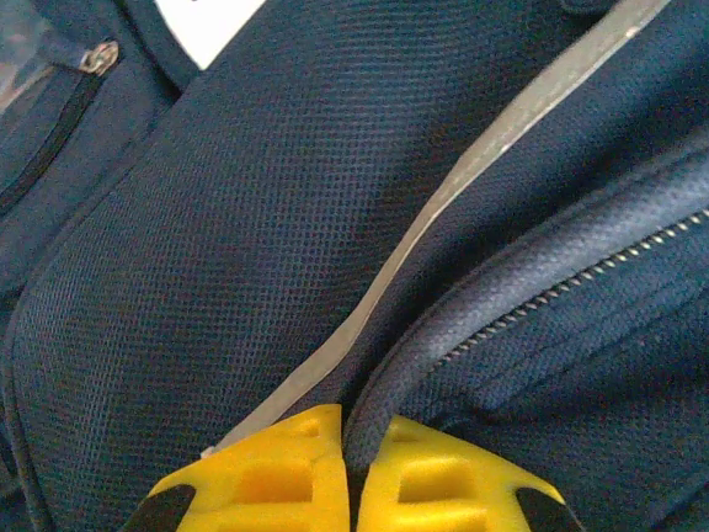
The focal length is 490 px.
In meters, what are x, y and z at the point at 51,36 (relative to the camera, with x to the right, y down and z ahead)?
(-0.139, -0.105, 0.215)

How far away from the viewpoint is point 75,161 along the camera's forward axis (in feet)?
0.665

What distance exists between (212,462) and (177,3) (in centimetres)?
16.1

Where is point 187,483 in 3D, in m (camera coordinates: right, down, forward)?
(-0.022, 0.029, 0.064)

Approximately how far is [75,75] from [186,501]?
8.42 inches

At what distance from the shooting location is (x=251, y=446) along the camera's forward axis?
0.075 m

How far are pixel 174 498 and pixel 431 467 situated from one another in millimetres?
36

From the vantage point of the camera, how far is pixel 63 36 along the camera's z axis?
212 mm

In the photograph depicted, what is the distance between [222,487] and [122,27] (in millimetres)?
209

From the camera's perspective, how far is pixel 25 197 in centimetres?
20.7

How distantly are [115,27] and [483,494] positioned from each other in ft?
0.748

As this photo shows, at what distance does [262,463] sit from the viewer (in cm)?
7.1

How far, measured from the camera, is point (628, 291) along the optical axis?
0.094m

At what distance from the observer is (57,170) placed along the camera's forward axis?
204 mm

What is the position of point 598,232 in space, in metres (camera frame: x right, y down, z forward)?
(0.039, -0.005, 0.079)

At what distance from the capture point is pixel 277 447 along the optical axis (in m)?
0.075

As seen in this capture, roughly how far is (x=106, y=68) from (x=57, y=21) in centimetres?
3.9

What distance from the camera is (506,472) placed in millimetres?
69
